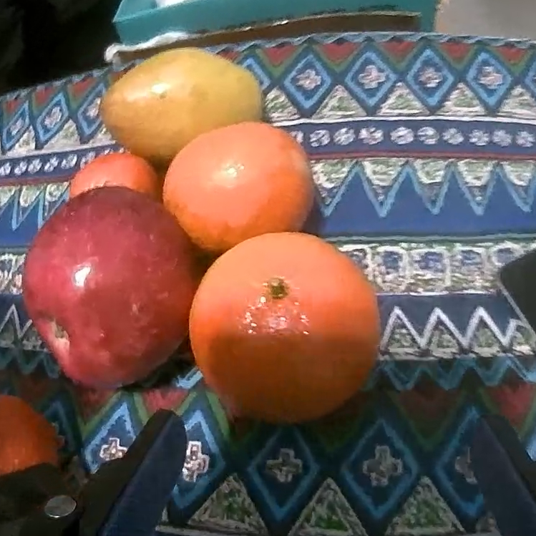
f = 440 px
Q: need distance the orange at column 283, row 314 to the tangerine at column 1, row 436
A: about 11.8 centimeters
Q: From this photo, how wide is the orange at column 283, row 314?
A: about 6.3 centimeters
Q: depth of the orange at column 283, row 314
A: about 13.1 centimeters
